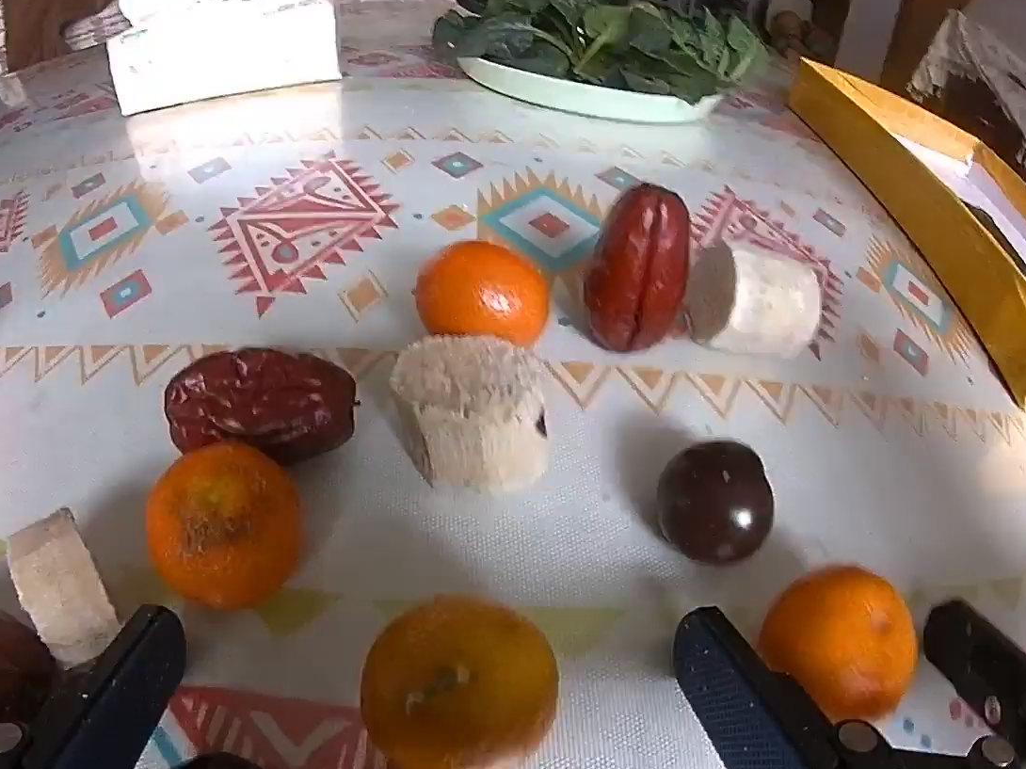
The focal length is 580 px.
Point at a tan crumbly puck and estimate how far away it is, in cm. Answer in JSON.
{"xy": [468, 396], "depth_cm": 12.1}
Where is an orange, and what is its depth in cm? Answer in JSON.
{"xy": [222, 511], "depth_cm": 10.0}
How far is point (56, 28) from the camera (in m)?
0.566
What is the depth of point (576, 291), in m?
0.178
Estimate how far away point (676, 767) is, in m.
0.096
